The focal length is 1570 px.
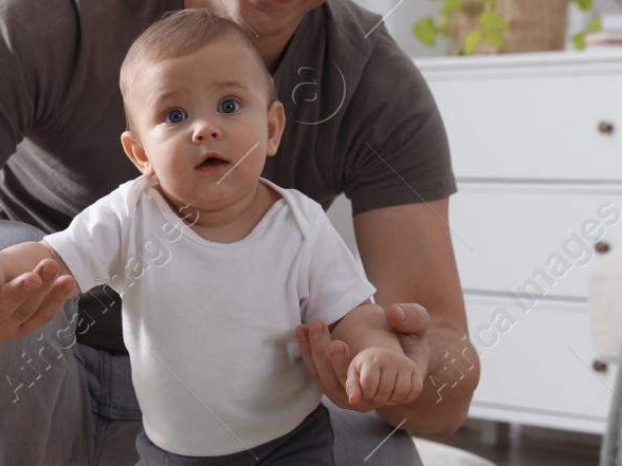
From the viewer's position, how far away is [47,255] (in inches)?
45.1

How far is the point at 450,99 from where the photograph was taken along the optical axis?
3.18 metres

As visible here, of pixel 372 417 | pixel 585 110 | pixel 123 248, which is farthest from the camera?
pixel 585 110

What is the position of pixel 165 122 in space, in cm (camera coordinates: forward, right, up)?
(116, -11, 8)

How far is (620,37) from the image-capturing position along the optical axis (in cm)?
308

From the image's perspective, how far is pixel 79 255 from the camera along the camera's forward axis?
1145mm

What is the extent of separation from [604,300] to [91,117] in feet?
3.71

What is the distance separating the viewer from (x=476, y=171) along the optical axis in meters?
3.14

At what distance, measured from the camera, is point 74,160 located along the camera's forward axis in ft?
4.67

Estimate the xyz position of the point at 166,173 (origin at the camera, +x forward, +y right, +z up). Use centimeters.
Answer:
(115, -11, 4)

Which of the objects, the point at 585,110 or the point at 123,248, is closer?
the point at 123,248

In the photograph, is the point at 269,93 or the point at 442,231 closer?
the point at 269,93

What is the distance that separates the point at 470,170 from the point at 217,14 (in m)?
1.87

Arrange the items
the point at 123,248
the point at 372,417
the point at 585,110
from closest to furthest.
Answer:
the point at 123,248
the point at 372,417
the point at 585,110

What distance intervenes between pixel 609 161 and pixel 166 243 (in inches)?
73.9

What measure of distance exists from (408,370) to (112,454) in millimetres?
380

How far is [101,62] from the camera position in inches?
54.4

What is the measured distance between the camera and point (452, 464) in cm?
226

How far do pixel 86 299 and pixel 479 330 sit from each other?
173cm

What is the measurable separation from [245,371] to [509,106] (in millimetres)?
1985

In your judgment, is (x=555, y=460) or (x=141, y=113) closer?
(x=141, y=113)

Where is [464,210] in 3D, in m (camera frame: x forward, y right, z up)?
(3.15, 0.30, 0.04)

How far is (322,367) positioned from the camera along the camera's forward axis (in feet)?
3.80
